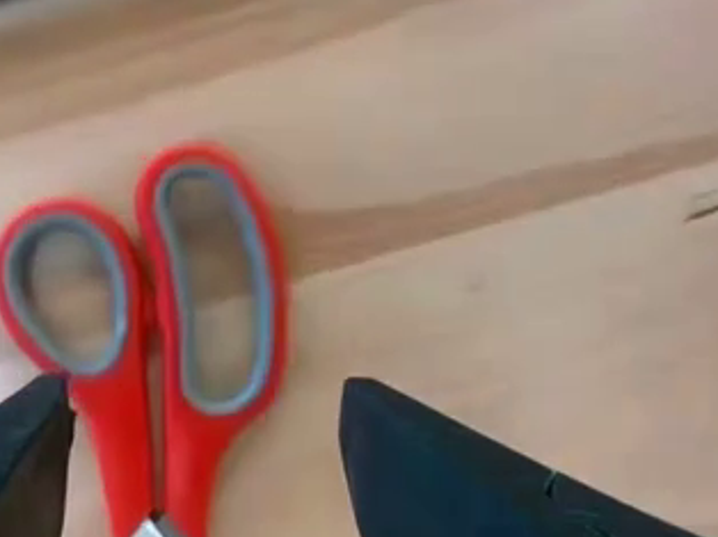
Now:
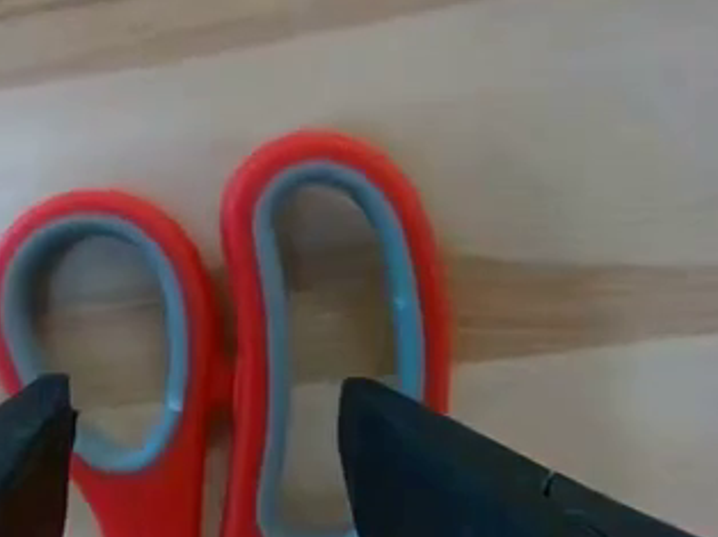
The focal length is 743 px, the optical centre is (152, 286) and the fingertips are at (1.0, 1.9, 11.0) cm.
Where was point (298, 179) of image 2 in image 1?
[176, 176]
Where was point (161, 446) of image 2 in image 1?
[116, 355]
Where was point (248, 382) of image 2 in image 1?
[165, 304]
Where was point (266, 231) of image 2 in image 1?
[163, 212]
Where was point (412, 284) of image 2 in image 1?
[260, 229]
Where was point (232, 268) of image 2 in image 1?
[145, 233]
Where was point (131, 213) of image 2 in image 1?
[79, 208]
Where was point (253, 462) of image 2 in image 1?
[176, 356]
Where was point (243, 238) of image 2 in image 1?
[150, 212]
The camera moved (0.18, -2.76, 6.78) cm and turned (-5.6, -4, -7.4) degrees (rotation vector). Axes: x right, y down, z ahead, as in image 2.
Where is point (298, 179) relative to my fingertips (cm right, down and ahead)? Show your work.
Match in image 1: (176, 176)
Lens distortion: small
With the camera's turn undone = (176, 176) rotated by (5.6, 4, 7.4) degrees = (248, 107)
Shift in y = 107 - 179 = -72 px
Pixels from centre = 107 - 286 = -179 px
Depth = (focal length * move down - pixels from centre * move ahead) / shift = (743 * (-2.76) - (-179) * 6.78) / (-72) = (-2050.68 - (-1213.62)) / (-72) = -837.06 / (-72) = 11.6 cm
Right of the camera = (x - centre x) * depth / focal length = (298 - 152) * 11.6 / 743 = 2.3 cm
Down from the camera = (y - centre y) * depth / focal length = (179 - 286) * 11.6 / 743 = -1.7 cm
From the fingertips = (right, down, depth) - fingertips = (2.3, -1.7, 11.6) - (1.0, 1.9, 11.0) = (1.3, -3.6, 0.6) cm
Would closing now pinch that exact spot? no
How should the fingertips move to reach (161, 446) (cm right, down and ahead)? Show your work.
Match in image 1: (116, 355)
Lens distortion: small
With the camera's turn undone = (116, 355) rotated by (5.6, 4, 7.4) degrees = (164, 280)
Shift in y = 280 - 446 = -166 px
Pixels from centre = 280 - 286 = -6 px
Depth = (focal length * move down - pixels from centre * move ahead) / shift = (743 * (-2.76) - (-6) * 6.78) / (-166) = (-2050.68 - (-40.68)) / (-166) = -2010 / (-166) = 12.1 cm
Right of the camera = (x - centre x) * depth / focal length = (161 - 152) * 12.1 / 743 = 0.1 cm
Down from the camera = (y - centre y) * depth / focal length = (446 - 286) * 12.1 / 743 = 2.6 cm
From the fingertips = (right, down, depth) - fingertips = (0.1, 2.6, 12.1) - (1.0, 1.9, 11.0) = (-0.9, 0.7, 1.1) cm
Would closing now pinch that exact spot? maybe
